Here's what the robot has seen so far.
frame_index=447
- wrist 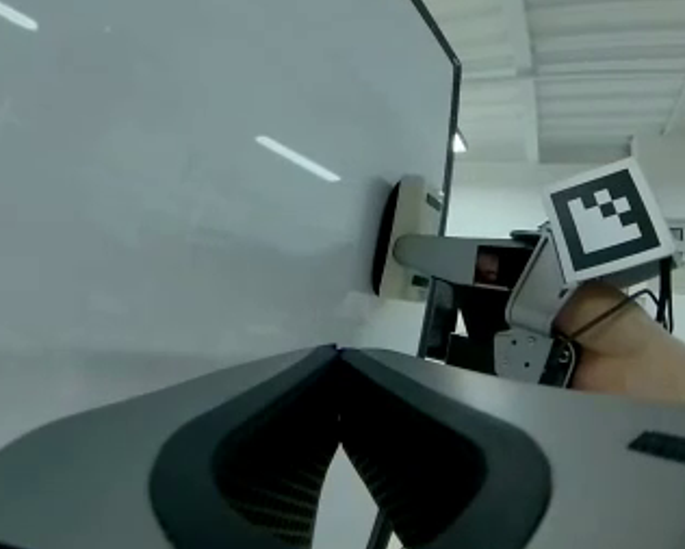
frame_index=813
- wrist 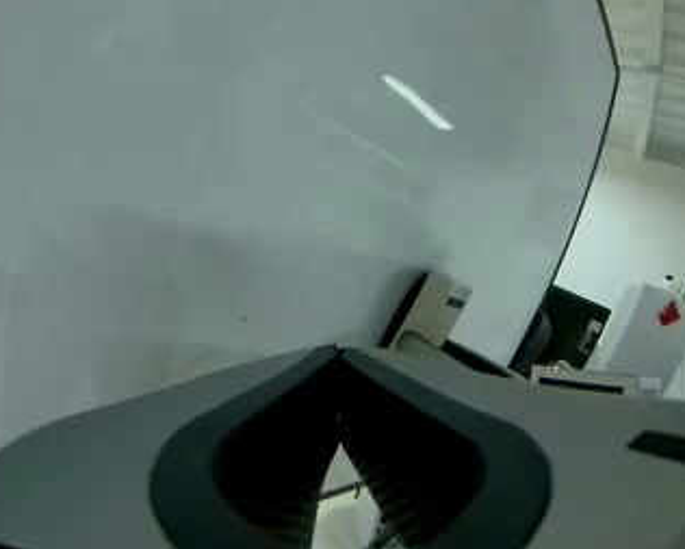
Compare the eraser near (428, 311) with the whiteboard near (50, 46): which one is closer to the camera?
the whiteboard

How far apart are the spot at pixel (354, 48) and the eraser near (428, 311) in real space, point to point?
23 cm

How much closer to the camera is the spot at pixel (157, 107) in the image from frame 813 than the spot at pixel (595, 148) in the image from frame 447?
243 cm

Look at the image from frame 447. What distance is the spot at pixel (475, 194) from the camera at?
308 cm

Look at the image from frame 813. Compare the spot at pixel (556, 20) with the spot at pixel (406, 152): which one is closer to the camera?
the spot at pixel (406, 152)

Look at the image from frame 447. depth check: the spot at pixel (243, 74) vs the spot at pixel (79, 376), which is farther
the spot at pixel (243, 74)

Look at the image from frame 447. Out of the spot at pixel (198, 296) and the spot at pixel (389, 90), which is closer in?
the spot at pixel (198, 296)

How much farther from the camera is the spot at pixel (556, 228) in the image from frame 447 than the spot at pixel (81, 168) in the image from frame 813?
4 cm

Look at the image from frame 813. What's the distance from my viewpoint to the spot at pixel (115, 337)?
20 cm

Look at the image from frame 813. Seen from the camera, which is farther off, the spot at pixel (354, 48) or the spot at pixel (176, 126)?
the spot at pixel (354, 48)

